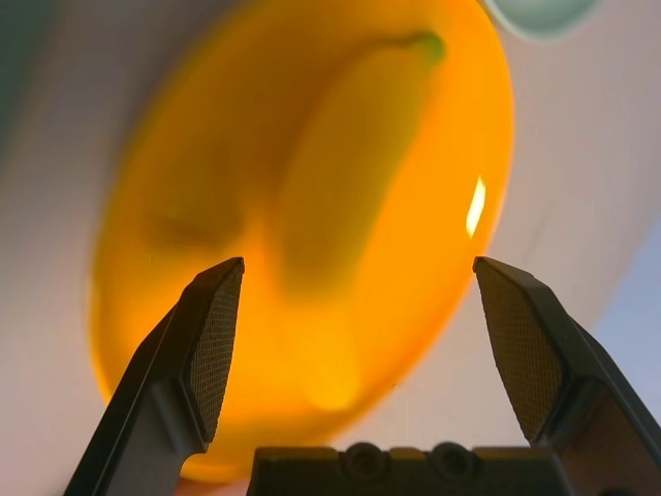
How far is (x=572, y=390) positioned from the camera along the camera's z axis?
0.256 ft

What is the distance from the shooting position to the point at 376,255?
191mm

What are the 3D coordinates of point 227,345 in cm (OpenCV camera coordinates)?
(-2.6, 2.6, 10.9)

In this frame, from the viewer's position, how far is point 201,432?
8.8 centimetres

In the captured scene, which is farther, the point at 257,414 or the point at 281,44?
the point at 257,414

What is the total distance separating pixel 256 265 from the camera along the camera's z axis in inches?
5.95

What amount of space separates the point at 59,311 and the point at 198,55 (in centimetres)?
8.1

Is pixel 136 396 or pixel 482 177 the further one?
pixel 482 177

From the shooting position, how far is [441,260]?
22.7 cm

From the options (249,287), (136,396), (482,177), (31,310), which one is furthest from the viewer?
(482,177)

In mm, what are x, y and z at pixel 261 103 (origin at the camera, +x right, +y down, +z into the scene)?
(-20, -46, 128)

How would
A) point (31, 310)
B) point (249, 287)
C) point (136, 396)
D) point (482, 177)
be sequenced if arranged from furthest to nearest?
point (482, 177) → point (249, 287) → point (31, 310) → point (136, 396)

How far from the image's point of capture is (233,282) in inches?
4.59

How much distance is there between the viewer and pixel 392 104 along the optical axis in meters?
0.158

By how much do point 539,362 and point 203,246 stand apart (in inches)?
4.02

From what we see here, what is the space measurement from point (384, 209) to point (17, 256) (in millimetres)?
132

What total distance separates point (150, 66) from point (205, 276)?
0.183 ft

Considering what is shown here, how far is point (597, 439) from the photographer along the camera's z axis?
7.7 cm

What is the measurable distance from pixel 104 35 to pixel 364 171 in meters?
0.097

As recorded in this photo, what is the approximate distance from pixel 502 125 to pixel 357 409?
171 mm

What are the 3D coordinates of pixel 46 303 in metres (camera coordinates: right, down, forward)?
(-0.075, 0.015, 0.109)

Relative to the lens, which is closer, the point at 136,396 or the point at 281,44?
the point at 136,396

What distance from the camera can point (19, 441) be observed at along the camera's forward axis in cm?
12.0
